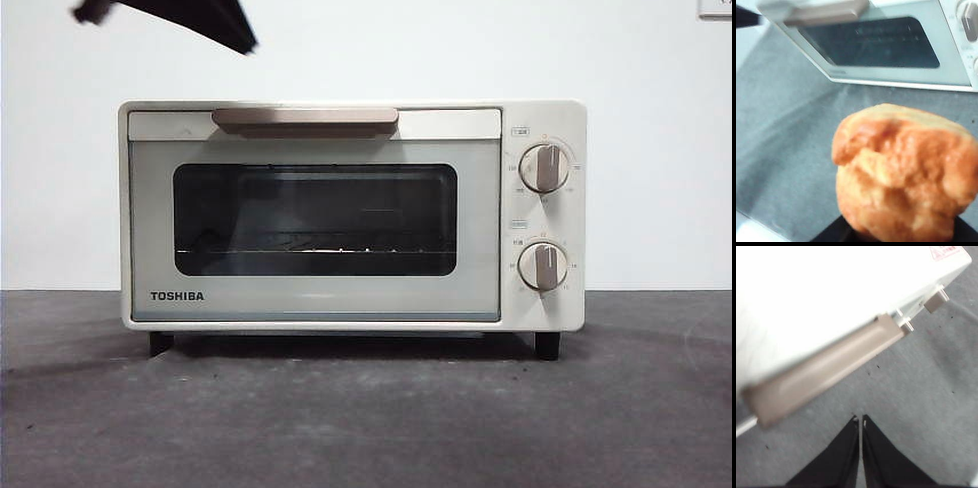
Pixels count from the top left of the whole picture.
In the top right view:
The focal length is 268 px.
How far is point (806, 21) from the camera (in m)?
0.341
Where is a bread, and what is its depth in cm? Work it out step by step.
Position in the image: (907, 179)
Edge pixels: (834, 138), (965, 208)
Size in the image = sqrt((965 - 834)**2 + (208 - 138)**2) = 149 px
Real size ~ 4.7 cm
Depth = focal length * real size / size in the image = 268 * 4.7 / 149 = 8.5 cm
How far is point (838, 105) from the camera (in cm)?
53.4
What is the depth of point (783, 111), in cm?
61.2
